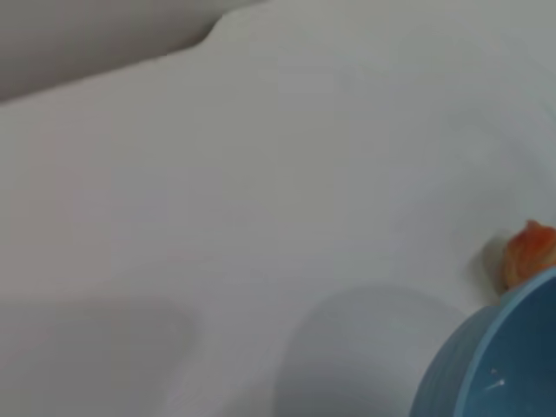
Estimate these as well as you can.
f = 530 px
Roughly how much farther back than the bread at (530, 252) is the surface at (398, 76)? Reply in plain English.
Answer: 11.5cm behind.
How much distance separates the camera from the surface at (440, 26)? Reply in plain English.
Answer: It's about 48.5cm away.
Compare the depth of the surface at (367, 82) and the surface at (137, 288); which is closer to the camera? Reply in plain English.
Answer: The surface at (137, 288) is the nearer one.
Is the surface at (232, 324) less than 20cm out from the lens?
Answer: no
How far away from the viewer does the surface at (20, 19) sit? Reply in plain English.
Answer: Somewhere near 29.8cm.
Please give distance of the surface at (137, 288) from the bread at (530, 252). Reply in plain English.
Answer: Estimated: 22.0cm.
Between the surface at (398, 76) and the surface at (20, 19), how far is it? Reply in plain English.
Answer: Close to 27.1cm.
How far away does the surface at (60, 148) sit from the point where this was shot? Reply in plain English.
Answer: The depth is 29.3cm.
